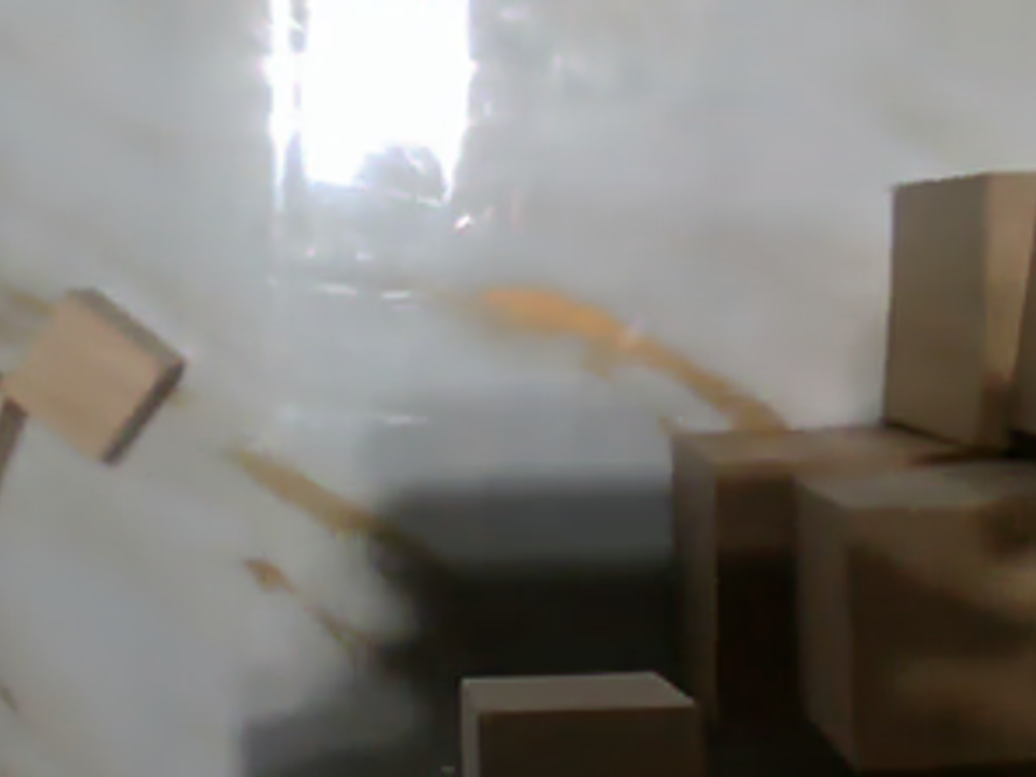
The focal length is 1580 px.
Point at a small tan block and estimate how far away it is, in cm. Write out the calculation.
Location: (96, 379)
Edges: (52, 429), (136, 320)
Size in the image = √((136 − 52)² + (429 − 320)²) = 138 px
True size ≈ 3.2 cm
Depth = focal length × true size / size in the image = 1580 × 3.2 / 138 = 36.6 cm
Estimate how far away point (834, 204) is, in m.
0.39
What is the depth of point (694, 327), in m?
0.39
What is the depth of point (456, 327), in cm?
39.6
